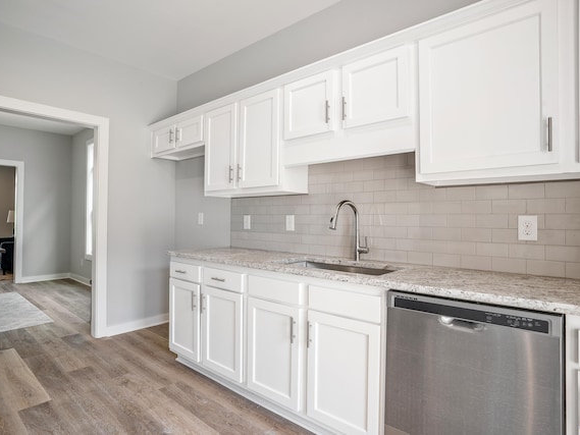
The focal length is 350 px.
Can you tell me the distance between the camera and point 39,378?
2525 mm

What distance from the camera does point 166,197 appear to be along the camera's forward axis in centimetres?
395

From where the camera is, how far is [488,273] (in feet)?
5.94

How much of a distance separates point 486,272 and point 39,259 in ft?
23.8

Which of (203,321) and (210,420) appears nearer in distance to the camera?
(210,420)

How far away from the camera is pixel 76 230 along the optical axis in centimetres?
646

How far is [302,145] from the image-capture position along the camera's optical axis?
232cm

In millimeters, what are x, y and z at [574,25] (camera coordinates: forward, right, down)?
(1406, 1128, -761)

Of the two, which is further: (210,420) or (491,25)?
(210,420)

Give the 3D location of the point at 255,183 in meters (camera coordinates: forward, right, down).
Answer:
(2.59, -0.26, -0.25)

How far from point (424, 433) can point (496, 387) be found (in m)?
0.38

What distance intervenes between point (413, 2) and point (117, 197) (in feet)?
10.1

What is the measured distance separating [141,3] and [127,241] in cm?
221

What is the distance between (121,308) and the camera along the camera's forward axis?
3.56 m

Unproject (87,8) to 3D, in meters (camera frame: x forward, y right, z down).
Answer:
(2.63, -1.56, -1.61)

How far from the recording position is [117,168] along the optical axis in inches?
138

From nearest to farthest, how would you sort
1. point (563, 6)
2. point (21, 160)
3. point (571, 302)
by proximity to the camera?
point (571, 302)
point (563, 6)
point (21, 160)

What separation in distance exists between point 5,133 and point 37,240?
76.6 inches

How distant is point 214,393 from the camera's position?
7.69 feet

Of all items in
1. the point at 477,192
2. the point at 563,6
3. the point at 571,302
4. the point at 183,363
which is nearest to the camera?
the point at 571,302

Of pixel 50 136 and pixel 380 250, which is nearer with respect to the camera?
pixel 380 250

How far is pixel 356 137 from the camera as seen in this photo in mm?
2034

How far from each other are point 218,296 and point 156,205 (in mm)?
1904
